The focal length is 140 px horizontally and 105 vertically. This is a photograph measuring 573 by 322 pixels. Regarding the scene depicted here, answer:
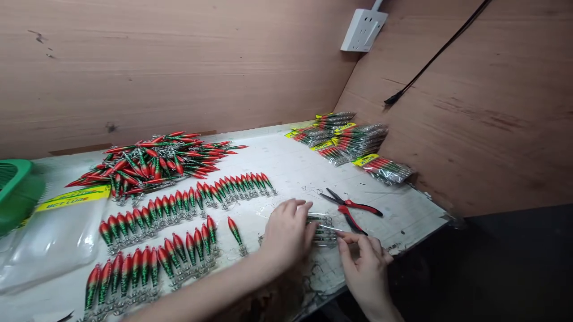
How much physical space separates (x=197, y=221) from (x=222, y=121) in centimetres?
37.6

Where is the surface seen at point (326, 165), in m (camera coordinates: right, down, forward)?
(0.152, 0.020, 0.485)

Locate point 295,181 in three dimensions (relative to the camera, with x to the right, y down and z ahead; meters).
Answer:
(0.041, 0.081, 0.427)

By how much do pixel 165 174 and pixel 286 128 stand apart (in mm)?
471

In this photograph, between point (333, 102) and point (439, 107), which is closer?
point (439, 107)

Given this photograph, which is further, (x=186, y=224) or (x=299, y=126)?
(x=299, y=126)

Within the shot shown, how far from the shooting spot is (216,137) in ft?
1.649

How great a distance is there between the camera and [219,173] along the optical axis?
43.0cm

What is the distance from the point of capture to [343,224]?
0.344 meters

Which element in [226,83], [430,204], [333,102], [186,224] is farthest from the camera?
[333,102]

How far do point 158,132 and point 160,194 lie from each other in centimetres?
23.1

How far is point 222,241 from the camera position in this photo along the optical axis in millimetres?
303

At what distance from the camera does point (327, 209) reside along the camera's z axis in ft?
1.224

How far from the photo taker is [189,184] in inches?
15.66

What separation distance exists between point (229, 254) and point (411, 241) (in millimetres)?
412

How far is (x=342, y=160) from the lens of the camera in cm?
50.2

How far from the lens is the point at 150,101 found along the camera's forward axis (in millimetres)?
337

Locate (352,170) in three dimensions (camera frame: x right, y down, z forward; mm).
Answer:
(244, 40, 484)

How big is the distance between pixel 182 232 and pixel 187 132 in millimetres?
362

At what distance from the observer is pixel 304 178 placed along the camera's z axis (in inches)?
17.40

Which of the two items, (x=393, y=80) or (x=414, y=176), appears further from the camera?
(x=414, y=176)

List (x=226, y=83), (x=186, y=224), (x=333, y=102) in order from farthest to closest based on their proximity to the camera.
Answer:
(x=333, y=102) → (x=226, y=83) → (x=186, y=224)

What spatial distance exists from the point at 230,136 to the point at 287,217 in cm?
44.2
